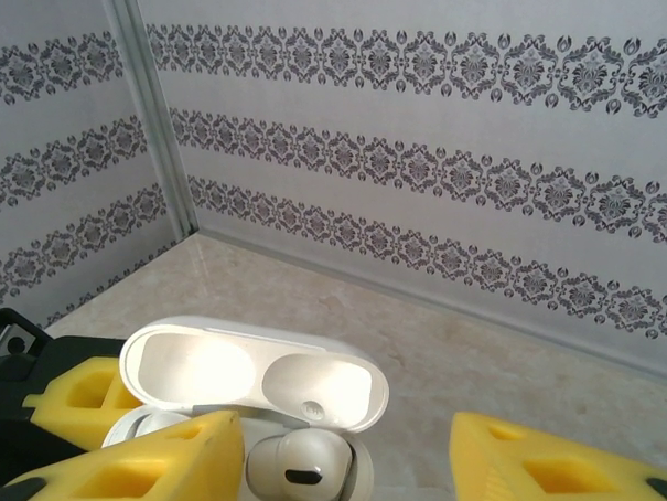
fingertips nearer the earbud near <302, 466> or the white charging case near <184, 364> = the earbud
